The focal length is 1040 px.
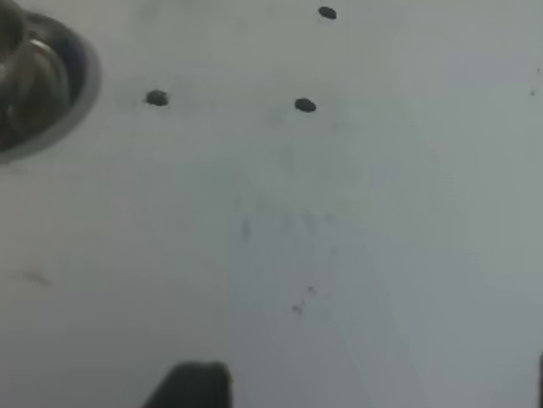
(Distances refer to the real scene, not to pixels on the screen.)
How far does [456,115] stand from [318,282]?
0.109 metres

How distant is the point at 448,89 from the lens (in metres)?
0.480

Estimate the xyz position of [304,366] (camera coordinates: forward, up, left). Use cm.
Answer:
(40.0, -6.2, -1.3)

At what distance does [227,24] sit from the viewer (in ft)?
1.693

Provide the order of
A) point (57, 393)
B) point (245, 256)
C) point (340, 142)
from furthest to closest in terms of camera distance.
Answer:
point (340, 142), point (245, 256), point (57, 393)

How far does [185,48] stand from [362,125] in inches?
3.92

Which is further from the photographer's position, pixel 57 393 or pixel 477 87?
pixel 477 87

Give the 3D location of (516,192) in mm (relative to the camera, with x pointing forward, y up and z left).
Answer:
(442, 5, -105)

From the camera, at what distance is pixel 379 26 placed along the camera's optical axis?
0.509m

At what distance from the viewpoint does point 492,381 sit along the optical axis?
1.283ft

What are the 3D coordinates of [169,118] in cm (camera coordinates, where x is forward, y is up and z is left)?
(48.0, 3.9, 4.7)

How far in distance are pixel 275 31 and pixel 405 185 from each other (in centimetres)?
11.4

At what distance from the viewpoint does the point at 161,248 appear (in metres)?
0.437

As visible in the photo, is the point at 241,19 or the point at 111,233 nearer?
the point at 111,233

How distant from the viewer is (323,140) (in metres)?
0.467

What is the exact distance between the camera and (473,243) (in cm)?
42.8

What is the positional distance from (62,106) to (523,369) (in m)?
0.236

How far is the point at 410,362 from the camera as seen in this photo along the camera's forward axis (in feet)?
1.305

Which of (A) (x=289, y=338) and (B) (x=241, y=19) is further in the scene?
(B) (x=241, y=19)

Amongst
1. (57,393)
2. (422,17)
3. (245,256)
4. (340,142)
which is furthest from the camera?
(422,17)

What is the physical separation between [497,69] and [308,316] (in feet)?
0.528

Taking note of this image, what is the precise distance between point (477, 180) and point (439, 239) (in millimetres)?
36

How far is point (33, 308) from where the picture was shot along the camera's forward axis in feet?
1.391
